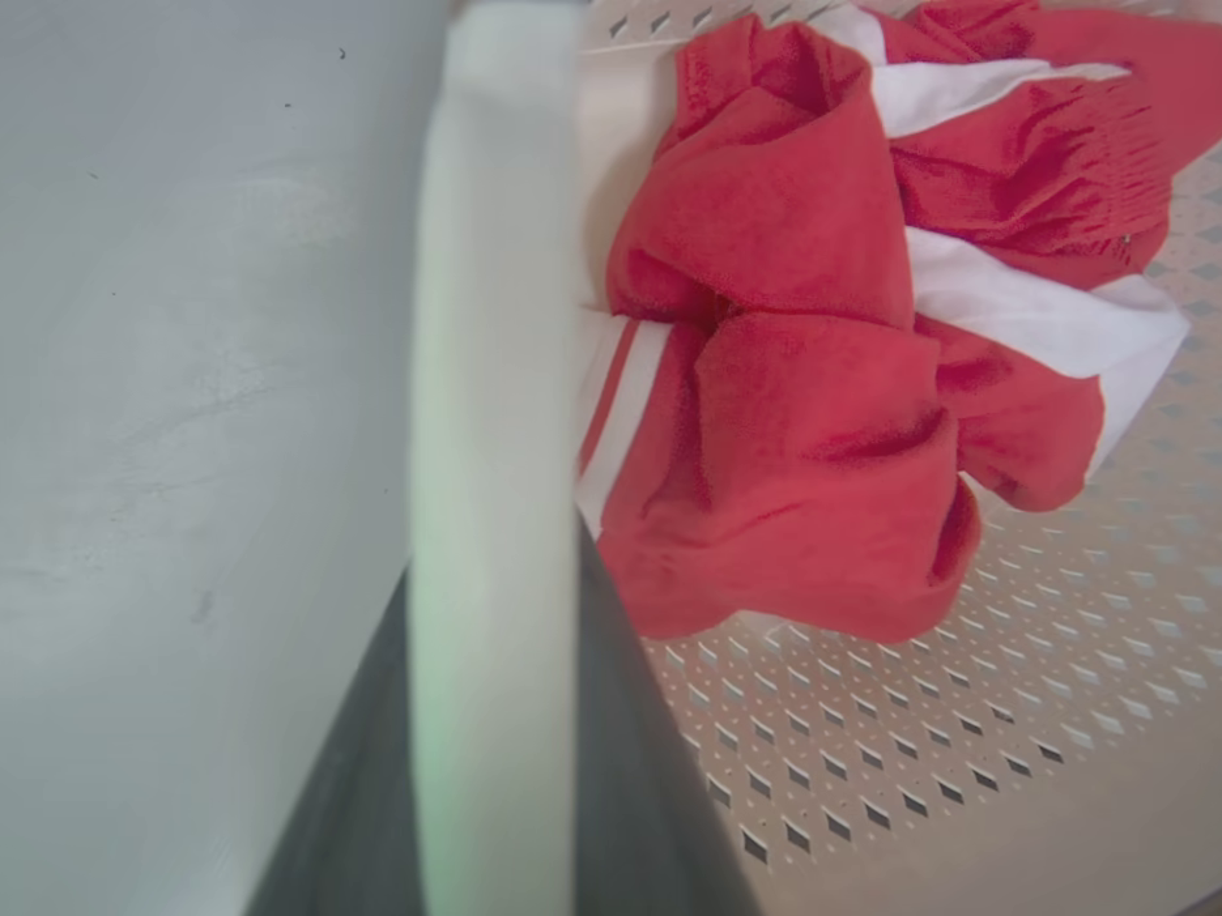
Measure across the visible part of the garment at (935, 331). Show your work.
Real span ≈ 18.0 cm
Edge pixels: (608, 292), (1168, 359)
Span in the image = √((1168 - 608)² + (359 - 292)²) = 564 px
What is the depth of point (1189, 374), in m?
0.23
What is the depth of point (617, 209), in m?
0.21
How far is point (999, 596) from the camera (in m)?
0.25
